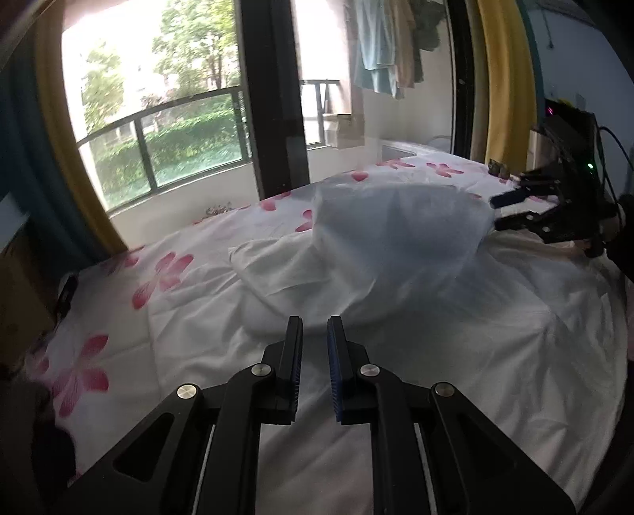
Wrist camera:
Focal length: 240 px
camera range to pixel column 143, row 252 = 0.33 m
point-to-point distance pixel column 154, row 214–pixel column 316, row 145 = 1.46 m
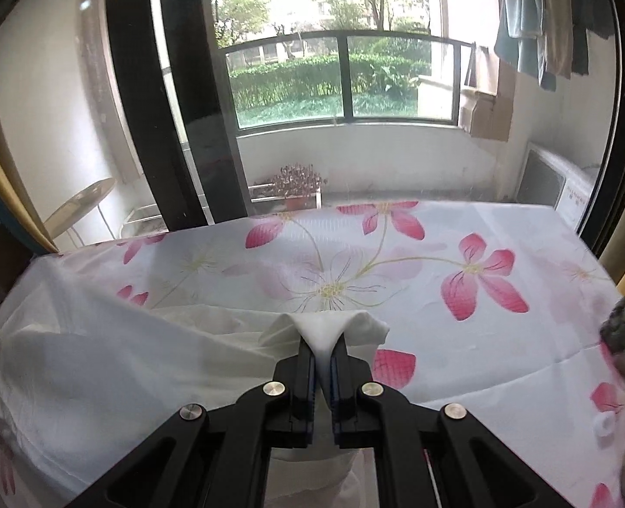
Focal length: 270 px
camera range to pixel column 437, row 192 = 1.73 m
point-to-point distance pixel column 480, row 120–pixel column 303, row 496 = 1.91 m
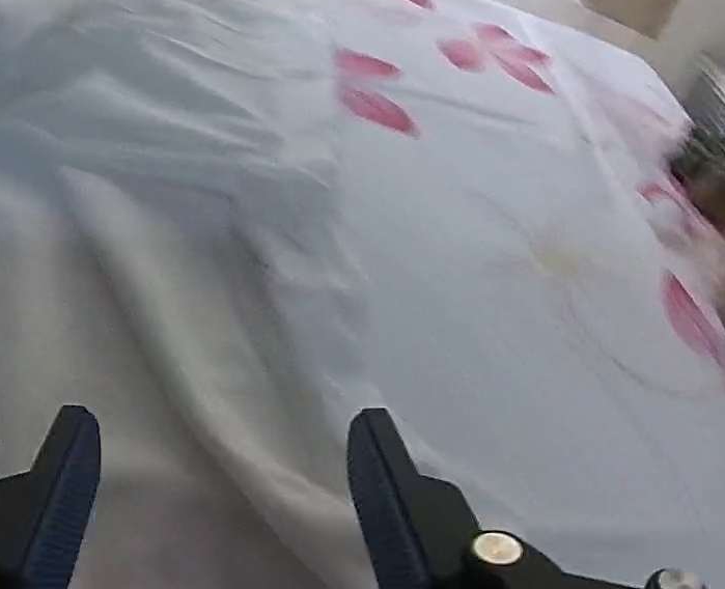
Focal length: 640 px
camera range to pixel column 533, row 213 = 0.29 m
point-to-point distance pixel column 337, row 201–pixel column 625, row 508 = 0.16 m
